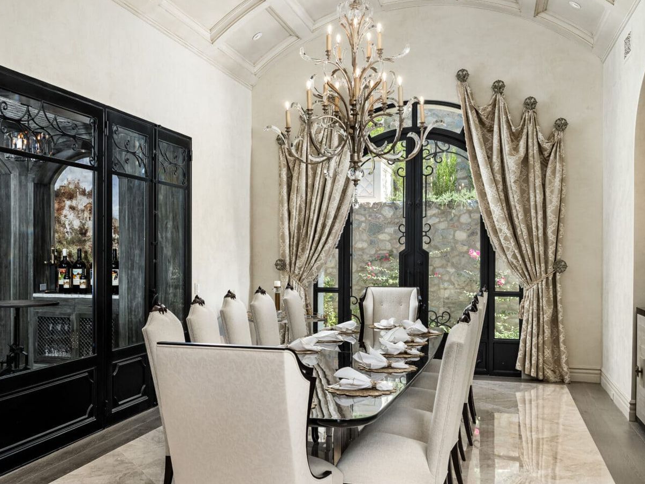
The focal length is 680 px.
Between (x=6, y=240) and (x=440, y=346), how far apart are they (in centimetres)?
286

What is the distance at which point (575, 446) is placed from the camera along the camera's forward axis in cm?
460

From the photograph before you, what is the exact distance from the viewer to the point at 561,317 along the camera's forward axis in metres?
6.83

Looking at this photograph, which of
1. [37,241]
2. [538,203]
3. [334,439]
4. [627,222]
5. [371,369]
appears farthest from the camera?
[538,203]

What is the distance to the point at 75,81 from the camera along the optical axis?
448 cm

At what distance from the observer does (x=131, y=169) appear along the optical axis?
516 cm

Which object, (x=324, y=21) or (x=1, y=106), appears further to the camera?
(x=324, y=21)

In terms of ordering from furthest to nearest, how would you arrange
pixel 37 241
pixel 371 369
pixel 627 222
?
pixel 627 222
pixel 37 241
pixel 371 369

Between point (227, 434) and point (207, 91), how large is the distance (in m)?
4.80

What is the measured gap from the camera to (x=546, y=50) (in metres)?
6.97

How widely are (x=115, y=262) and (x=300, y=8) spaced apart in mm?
3348

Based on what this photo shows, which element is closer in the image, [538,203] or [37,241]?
[37,241]

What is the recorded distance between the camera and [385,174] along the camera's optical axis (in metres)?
7.37

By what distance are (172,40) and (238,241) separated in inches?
90.8

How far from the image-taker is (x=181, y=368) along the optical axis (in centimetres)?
237

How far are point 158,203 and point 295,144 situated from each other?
2.24 meters

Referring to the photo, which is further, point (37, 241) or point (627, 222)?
point (627, 222)

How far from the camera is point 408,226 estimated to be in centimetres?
730

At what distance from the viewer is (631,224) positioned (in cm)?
545

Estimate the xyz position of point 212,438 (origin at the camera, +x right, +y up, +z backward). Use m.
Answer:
(-0.40, -0.71, -2.41)

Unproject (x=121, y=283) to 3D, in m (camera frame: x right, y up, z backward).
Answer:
(-1.53, -0.31, -5.02)

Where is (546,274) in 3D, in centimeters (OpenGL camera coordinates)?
(218, -32, -683)

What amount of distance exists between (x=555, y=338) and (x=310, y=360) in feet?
12.7
